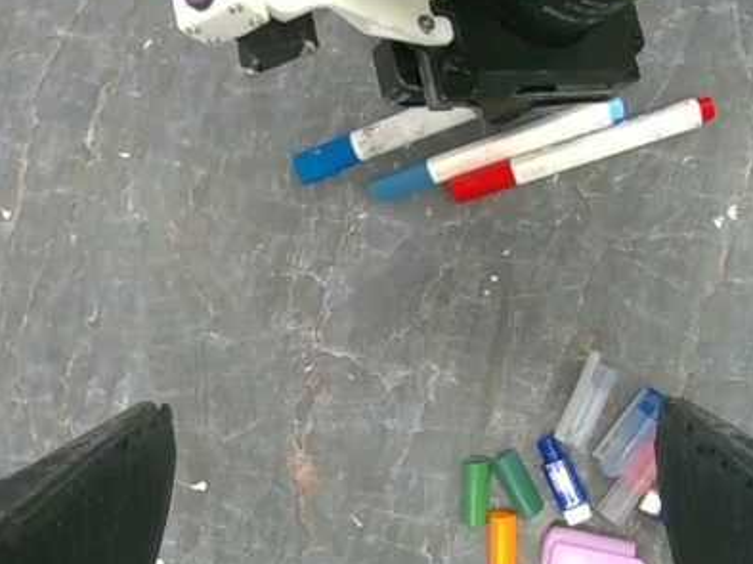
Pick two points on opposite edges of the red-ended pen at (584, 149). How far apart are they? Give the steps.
Real span ≈ 12.2 cm
Opposite edges: (451, 193), (713, 107)
Span in the image = √((713 - 451)² + (193 - 107)²) = 276 px
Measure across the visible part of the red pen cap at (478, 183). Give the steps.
Real span ≈ 3.0 cm
Opposite edges: (449, 193), (510, 173)
Span in the image = √((510 - 449)² + (193 - 173)²) = 64 px
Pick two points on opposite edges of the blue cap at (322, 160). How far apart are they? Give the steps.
Real span ≈ 3.1 cm
Opposite edges: (294, 172), (353, 149)
Span in the image = √((353 - 294)² + (172 - 149)²) = 63 px
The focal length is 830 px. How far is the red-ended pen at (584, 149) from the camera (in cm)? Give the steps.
Distance = focal length · real span / span in the image = 830 · 12.2 / 276 = 36.7 cm
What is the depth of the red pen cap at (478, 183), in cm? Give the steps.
Distance = focal length · real span / span in the image = 830 · 3.0 / 64 = 38.9 cm
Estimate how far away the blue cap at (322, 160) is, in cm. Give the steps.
Distance = focal length · real span / span in the image = 830 · 3.1 / 63 = 40.8 cm
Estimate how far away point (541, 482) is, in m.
0.385
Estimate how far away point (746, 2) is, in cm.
36.7
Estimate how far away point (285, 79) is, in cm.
41.7
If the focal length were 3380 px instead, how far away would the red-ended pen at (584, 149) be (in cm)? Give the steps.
Distance = focal length · real span / span in the image = 3380 · 12.2 / 276 = 149.4 cm
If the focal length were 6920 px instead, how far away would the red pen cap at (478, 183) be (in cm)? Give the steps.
Distance = focal length · real span / span in the image = 6920 · 3.0 / 64 = 324.4 cm
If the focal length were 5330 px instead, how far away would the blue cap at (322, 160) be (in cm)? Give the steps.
Distance = focal length · real span / span in the image = 5330 · 3.1 / 63 = 262.3 cm
